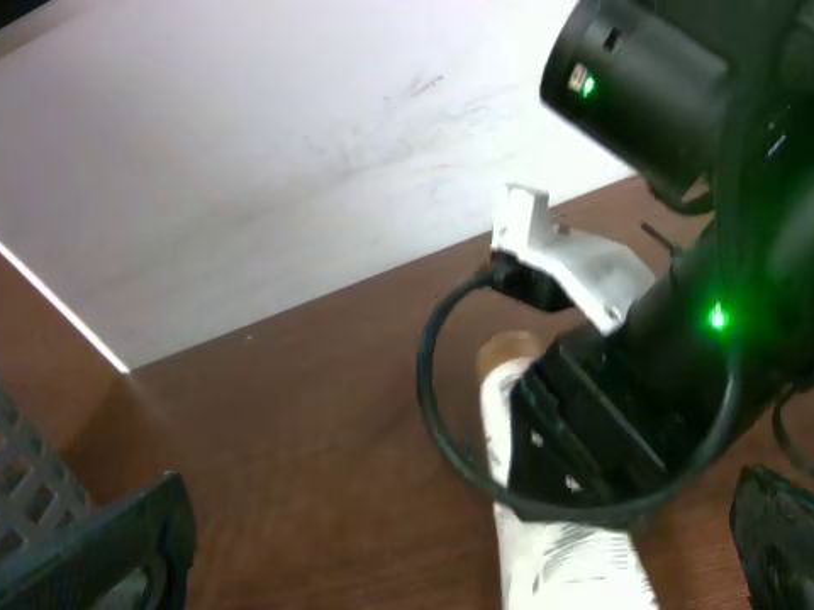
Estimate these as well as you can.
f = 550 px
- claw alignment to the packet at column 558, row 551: right by 3.7 cm, down by 11.3 cm
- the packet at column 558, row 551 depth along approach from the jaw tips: 8.3 cm
